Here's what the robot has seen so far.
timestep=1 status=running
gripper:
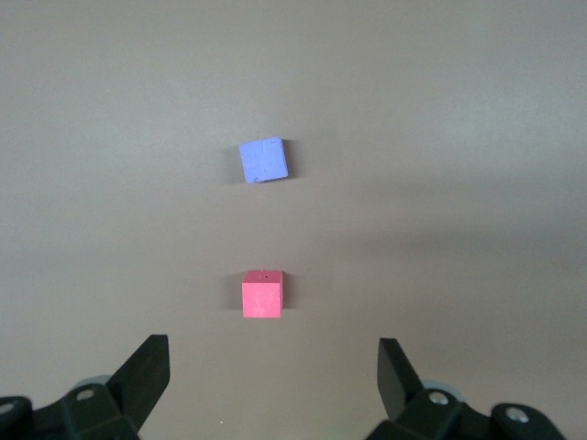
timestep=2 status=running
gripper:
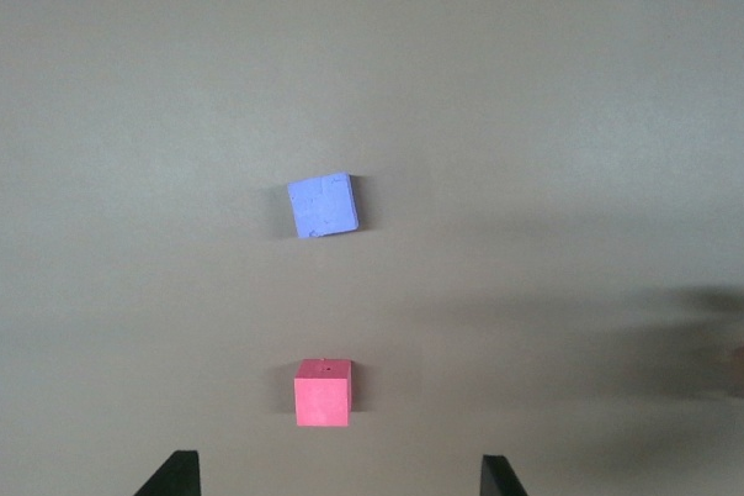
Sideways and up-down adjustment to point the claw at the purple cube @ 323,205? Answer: 2 inches left and 5 inches up to line up with the purple cube @ 323,205.
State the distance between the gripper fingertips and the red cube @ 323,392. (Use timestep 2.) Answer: The gap is 15 inches.
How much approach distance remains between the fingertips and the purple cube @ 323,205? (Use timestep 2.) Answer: 13 inches ahead.
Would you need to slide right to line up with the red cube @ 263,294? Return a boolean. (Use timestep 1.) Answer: False
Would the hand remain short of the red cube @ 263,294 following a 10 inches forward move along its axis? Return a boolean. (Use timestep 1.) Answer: True
